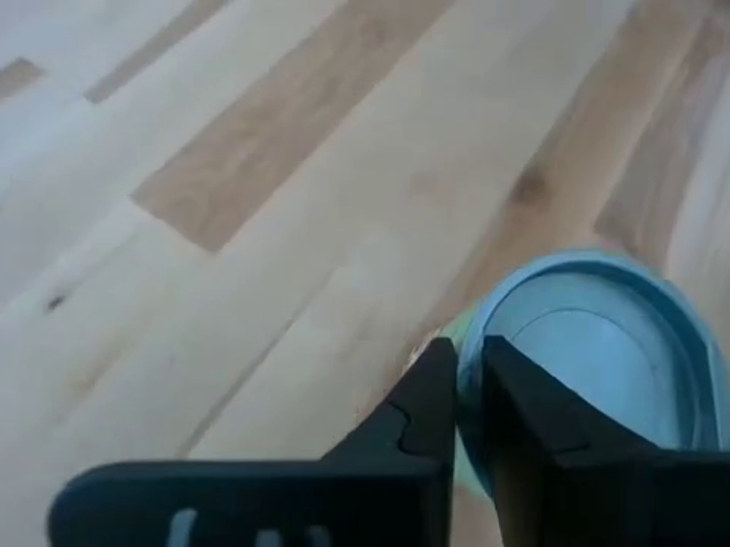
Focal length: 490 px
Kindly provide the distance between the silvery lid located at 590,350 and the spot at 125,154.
Approx. 19.4 centimetres.
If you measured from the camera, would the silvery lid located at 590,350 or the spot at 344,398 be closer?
The silvery lid located at 590,350.
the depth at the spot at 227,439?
Approx. 17.6 centimetres.
